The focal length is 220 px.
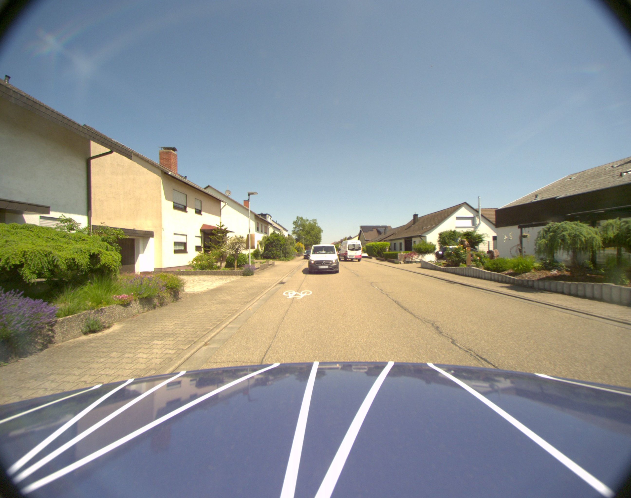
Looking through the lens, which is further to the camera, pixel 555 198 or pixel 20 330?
pixel 555 198

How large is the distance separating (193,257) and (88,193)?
745 centimetres

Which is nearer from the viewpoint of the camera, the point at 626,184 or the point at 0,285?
the point at 0,285

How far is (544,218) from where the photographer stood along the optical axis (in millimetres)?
12923

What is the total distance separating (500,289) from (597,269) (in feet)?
15.6

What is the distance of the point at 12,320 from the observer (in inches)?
113

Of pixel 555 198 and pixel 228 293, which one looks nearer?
pixel 228 293

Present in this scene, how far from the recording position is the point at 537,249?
7845mm

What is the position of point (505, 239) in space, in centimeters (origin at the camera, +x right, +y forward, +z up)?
(1337, 1568, 85)

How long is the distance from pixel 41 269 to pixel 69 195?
709 cm

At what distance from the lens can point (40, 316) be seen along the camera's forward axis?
3475 millimetres

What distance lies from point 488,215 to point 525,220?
17831mm

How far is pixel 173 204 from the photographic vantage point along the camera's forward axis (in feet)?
45.9

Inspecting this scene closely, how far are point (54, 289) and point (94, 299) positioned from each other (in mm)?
2649

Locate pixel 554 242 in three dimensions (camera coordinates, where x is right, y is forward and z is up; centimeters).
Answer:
(782, 729, 29)

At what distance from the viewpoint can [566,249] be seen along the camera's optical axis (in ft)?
22.8

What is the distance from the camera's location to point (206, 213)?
1787 cm

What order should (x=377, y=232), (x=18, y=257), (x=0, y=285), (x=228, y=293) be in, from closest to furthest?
(x=18, y=257), (x=0, y=285), (x=228, y=293), (x=377, y=232)

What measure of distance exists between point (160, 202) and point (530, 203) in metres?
22.3

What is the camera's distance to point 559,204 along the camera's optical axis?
1172 centimetres

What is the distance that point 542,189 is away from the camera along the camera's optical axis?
16.3 m

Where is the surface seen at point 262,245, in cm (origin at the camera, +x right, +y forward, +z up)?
(-766, 3103, 82)

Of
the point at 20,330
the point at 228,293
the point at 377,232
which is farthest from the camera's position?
the point at 377,232
